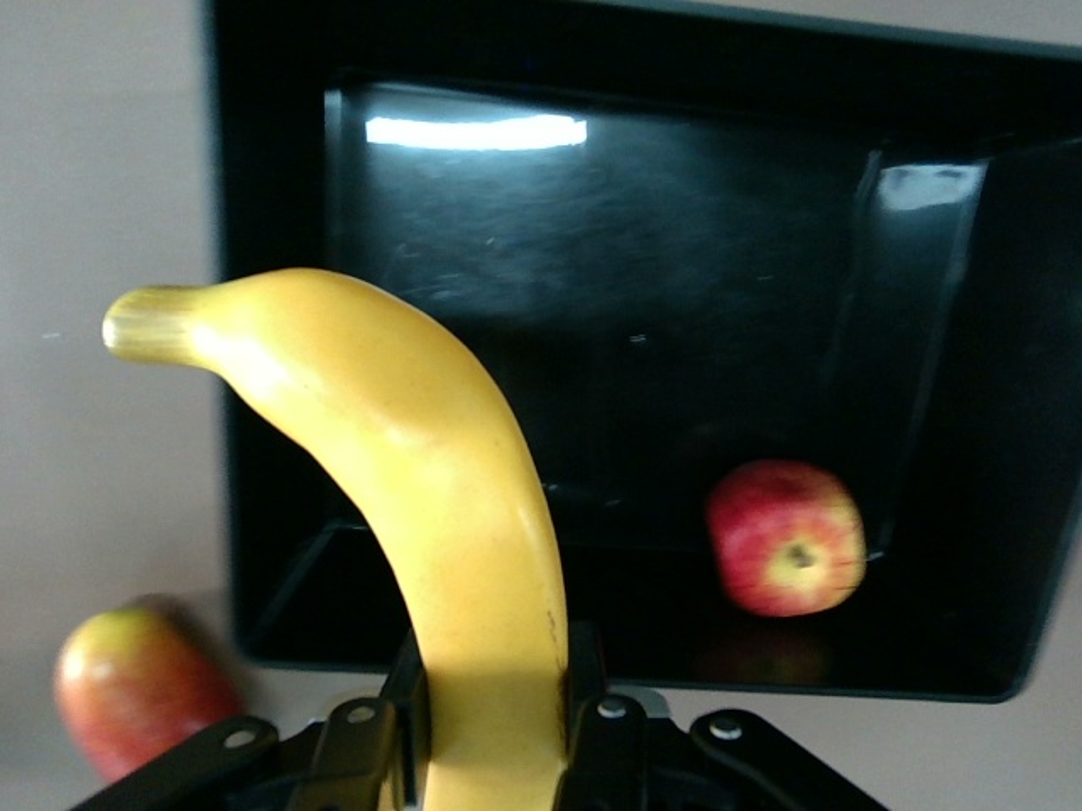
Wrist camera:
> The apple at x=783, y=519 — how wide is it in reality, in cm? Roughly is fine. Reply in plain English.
Around 7 cm across.
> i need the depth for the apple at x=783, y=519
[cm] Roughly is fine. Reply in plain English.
Estimated at 30 cm.
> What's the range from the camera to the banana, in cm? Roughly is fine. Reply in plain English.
About 12 cm from the camera.
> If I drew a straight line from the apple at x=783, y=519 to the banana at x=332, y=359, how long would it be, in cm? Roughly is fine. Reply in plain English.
Somewhere around 24 cm.
